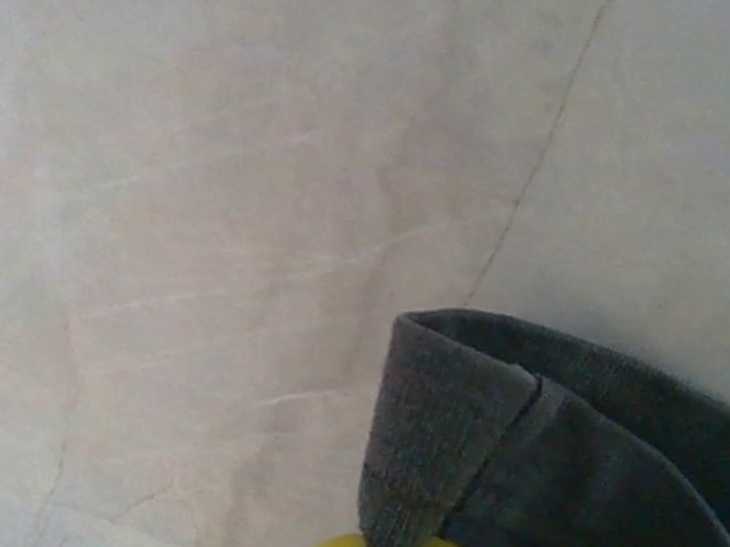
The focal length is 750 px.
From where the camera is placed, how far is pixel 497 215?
10.1cm

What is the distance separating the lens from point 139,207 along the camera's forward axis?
0.12 metres

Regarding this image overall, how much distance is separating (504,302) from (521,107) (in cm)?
2.9

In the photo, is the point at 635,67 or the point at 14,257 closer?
the point at 635,67

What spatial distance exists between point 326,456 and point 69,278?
56 mm

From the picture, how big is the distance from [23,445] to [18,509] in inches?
1.00

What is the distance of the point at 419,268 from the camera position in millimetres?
109

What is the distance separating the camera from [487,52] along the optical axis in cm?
9.1

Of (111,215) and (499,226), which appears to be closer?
(499,226)

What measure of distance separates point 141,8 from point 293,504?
0.09 meters

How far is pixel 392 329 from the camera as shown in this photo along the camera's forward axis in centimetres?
11.1

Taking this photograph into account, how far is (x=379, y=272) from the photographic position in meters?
0.11

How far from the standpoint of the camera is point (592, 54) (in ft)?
0.28

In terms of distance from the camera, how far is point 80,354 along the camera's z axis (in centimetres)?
14.3

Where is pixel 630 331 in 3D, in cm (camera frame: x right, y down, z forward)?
(3.7, 0.8, 10.2)

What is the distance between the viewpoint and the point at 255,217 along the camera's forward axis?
114 mm

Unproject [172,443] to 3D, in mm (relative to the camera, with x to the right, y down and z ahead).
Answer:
(-38, 34, 147)

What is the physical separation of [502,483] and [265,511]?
5.7 cm

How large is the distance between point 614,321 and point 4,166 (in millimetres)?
101

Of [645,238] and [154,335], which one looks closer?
[645,238]

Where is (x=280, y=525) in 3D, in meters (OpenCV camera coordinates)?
(-0.017, 0.051, 0.149)
